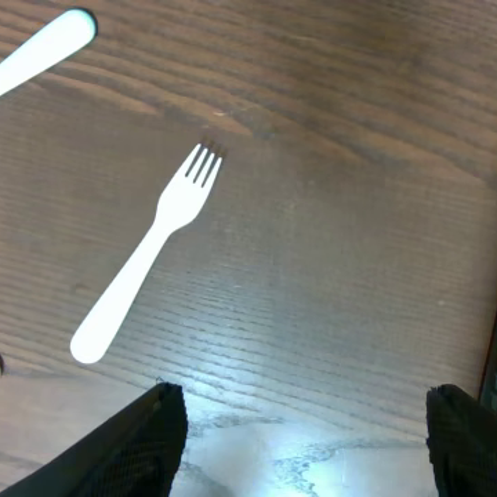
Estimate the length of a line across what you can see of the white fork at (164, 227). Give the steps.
True size ≈ 16.3 cm
Edges: (81, 361), (212, 151)
Size in pixels = sqrt((212 - 81)^2 + (361 - 151)^2) = 248 px
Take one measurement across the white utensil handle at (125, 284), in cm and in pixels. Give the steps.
True size ≈ 10.3 cm
Edges: (78, 360), (160, 229)
Size in pixels = sqrt((160 - 78)^2 + (360 - 229)^2) = 155 px
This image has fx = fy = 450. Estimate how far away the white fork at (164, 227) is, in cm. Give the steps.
Distance from the camera = focal length * true size / size in pixels = 450 * 16.3 / 248 = 29.6 cm
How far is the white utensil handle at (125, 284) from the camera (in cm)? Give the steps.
Distance from the camera = focal length * true size / size in pixels = 450 * 10.3 / 155 = 29.9 cm
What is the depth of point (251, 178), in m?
0.296
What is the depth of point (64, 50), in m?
0.281
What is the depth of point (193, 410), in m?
0.303
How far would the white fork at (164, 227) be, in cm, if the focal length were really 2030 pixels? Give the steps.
Distance from the camera = focal length * true size / size in pixels = 2030 * 16.3 / 248 = 133.4 cm
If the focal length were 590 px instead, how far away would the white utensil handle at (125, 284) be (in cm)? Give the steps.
Distance from the camera = focal length * true size / size in pixels = 590 * 10.3 / 155 = 39.2 cm
